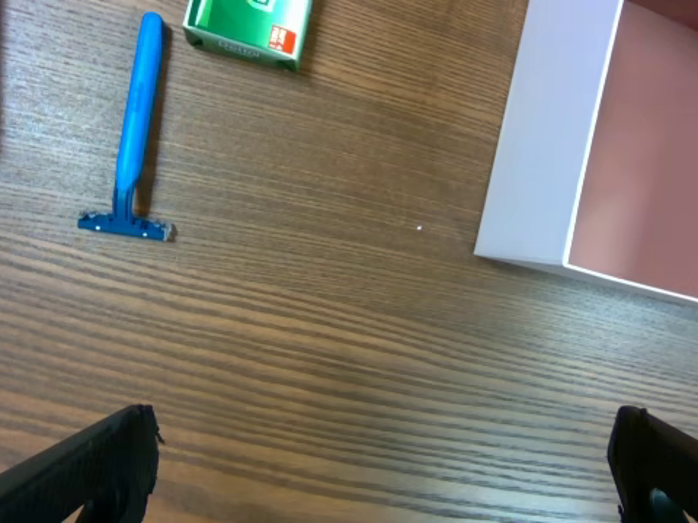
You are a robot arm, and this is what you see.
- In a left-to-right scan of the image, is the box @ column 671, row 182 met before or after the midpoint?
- After.
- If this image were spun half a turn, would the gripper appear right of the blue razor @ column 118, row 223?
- No.
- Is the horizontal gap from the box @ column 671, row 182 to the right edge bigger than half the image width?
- No.
